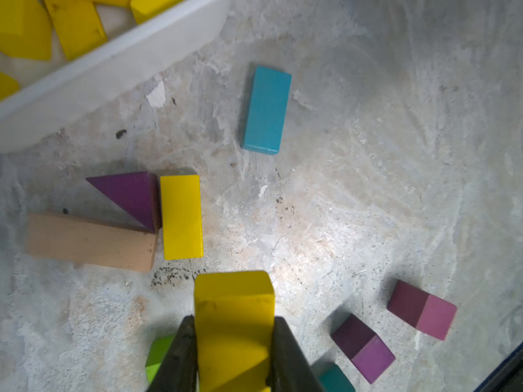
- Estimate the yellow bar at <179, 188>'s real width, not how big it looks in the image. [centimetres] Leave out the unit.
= 2.9
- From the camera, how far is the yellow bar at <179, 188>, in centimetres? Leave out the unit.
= 16.9
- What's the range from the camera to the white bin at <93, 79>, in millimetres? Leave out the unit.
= 124
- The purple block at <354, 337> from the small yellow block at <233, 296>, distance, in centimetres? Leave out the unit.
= 17.1
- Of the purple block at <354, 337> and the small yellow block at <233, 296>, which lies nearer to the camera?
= small yellow block
